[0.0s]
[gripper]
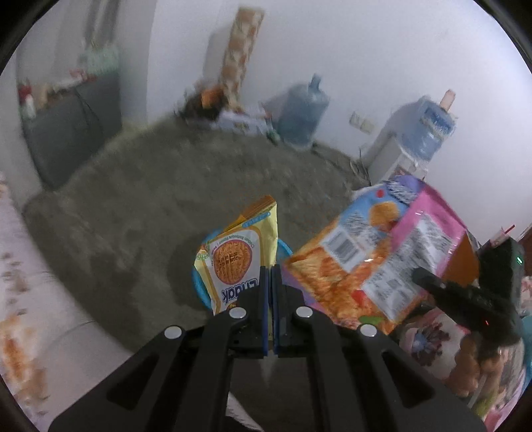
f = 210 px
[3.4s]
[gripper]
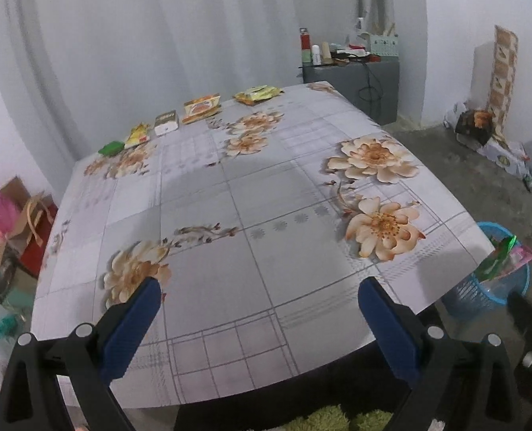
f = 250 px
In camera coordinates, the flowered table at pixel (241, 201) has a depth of 29.9 cm.
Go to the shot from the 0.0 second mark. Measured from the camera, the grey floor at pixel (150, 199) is 73.7 cm away.
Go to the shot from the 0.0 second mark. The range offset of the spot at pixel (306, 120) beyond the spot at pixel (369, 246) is 92.9 cm.
